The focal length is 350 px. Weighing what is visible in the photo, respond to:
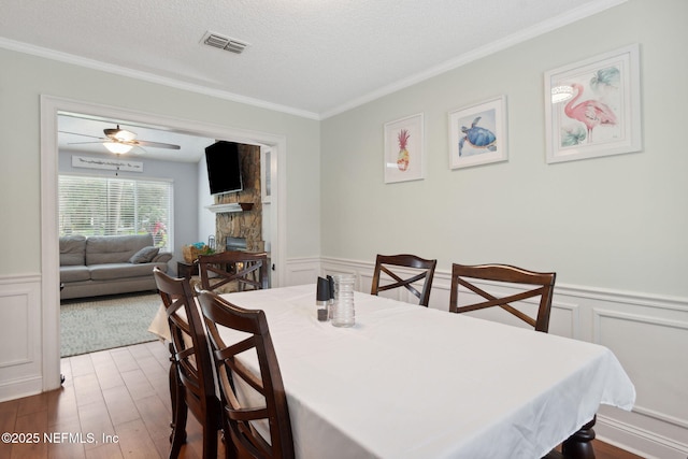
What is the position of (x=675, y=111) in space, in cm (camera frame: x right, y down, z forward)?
(161, -58, 171)

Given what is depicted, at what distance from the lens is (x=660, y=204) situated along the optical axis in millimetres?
1761

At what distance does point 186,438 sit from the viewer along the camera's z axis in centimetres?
199

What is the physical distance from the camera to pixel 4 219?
94.2 inches

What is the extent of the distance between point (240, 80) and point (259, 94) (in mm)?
341

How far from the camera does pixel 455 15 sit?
6.82ft

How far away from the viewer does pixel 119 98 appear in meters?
2.79

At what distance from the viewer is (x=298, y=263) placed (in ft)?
12.6

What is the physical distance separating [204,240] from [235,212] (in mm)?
2029

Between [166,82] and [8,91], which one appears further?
[166,82]

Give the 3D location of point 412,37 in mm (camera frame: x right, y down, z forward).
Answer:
(450, -1268, 2320)

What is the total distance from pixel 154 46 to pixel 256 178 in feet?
8.61

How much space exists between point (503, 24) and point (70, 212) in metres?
7.15

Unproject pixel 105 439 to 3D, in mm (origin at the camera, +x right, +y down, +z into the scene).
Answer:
(-1330, 1170, 1966)

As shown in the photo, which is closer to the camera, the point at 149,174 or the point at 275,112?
the point at 275,112

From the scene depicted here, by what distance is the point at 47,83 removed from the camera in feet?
8.26

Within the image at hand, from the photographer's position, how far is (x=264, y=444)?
38.1 inches

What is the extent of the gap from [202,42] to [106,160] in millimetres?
5374

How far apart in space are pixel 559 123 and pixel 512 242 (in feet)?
2.55

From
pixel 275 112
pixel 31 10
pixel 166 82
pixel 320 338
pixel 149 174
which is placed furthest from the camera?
pixel 149 174

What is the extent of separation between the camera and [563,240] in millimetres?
2100

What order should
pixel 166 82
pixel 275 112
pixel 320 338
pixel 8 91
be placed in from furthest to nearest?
pixel 275 112 > pixel 166 82 > pixel 8 91 > pixel 320 338

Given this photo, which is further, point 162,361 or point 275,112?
point 275,112
